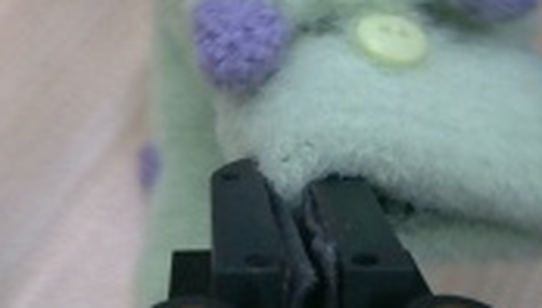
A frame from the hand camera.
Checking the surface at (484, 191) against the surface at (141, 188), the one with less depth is the surface at (484, 191).
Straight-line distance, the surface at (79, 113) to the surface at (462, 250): 109 mm.
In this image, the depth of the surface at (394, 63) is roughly 92 mm.
